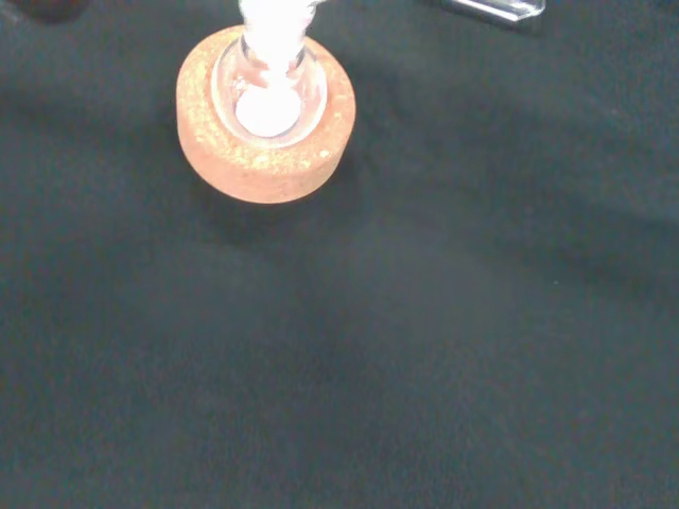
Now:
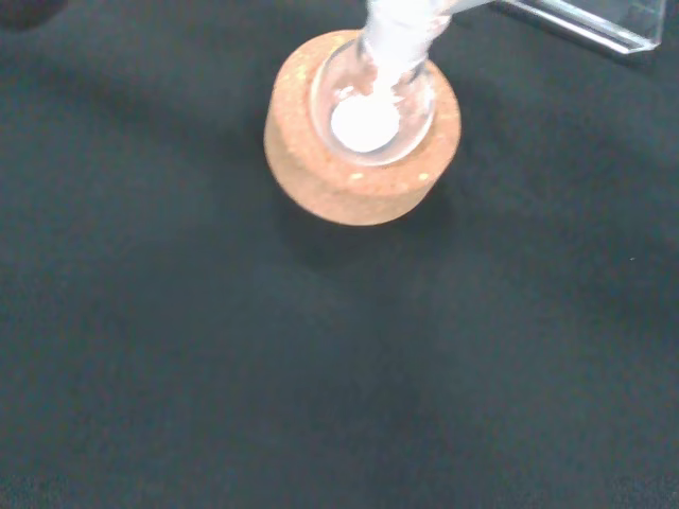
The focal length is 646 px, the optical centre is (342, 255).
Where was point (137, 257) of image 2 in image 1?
[66, 252]
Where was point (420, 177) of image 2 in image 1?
[321, 154]
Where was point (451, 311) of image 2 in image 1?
[364, 272]
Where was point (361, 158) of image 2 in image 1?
[265, 142]
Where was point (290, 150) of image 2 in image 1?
[197, 140]
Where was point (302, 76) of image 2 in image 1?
[202, 72]
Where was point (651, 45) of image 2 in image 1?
[538, 10]
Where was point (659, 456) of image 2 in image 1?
[560, 382]
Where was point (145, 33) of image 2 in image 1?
[57, 44]
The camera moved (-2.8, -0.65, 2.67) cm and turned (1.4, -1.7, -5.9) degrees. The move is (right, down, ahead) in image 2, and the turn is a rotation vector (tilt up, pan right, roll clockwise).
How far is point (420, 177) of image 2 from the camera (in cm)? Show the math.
Match in image 1: (321, 154)
Lens distortion: small
With the camera's turn undone = (321, 154) rotated by (-1.4, 1.7, 5.9) degrees = (350, 169)
Disparity in x = 350 − 420 = -70 px
Pixels from centre = 350 − 342 = 8 px
Depth = (focal length × move right − pixels from centre × move ahead) / disparity = (646 × (-2.8) − 8 × 2.67) / (-70) = (-1808.8 − 21.36) / (-70) = -1830.16 / (-70) = 26.1 cm
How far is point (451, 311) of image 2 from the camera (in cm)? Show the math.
Match in image 1: (364, 272)
Lens distortion: small
With the camera's turn undone = (364, 272) rotated by (-1.4, 1.7, 5.9) degrees = (381, 291)
Disparity in x = 381 − 451 = -70 px
Pixels from centre = 381 − 342 = 39 px
Depth = (focal length × move right − pixels from centre × move ahead) / disparity = (646 × (-2.8) − 39 × 2.67) / (-70) = (-1808.8 − 104.13) / (-70) = -1912.93 / (-70) = 27.3 cm
